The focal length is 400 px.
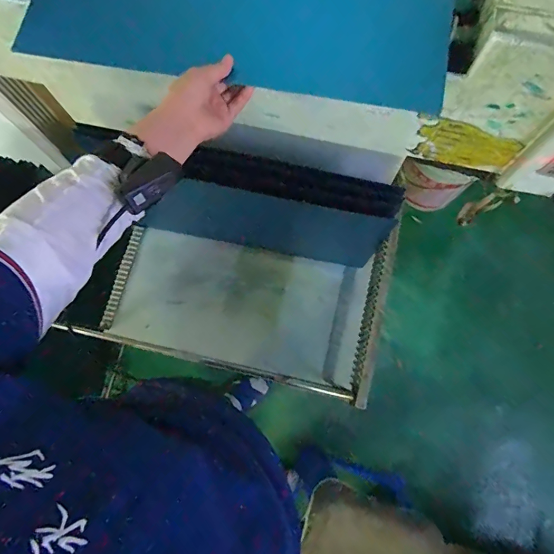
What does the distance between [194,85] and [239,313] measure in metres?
0.613

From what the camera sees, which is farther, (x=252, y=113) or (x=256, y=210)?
(x=256, y=210)

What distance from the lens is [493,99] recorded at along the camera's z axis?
546 mm

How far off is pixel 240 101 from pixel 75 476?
0.697 metres

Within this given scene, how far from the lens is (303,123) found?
0.719m

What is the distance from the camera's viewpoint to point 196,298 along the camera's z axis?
99.5cm

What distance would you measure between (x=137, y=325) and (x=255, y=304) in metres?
0.288

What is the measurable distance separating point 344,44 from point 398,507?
990mm

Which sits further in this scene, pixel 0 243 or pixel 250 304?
pixel 250 304

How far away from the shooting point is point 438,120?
1.993ft

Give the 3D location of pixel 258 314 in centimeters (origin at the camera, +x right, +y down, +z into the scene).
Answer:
(-4.7, 9.4, 100.7)

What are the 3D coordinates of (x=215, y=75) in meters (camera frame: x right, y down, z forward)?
(-0.078, -0.256, 0.508)

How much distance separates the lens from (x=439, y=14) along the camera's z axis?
21.97 inches

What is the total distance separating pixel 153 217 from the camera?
3.196 feet

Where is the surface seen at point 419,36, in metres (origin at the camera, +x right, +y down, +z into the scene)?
(0.203, -0.344, 0.570)

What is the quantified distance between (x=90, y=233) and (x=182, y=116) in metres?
0.185

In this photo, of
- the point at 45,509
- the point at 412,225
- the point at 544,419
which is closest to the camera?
the point at 45,509

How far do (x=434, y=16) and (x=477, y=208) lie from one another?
1.394ft

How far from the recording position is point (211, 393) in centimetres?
112.8

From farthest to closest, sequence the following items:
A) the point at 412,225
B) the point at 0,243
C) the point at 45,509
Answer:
1. the point at 412,225
2. the point at 45,509
3. the point at 0,243

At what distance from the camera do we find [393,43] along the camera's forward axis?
58.7 cm

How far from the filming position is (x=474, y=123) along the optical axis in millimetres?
597

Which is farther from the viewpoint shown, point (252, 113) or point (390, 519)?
point (390, 519)
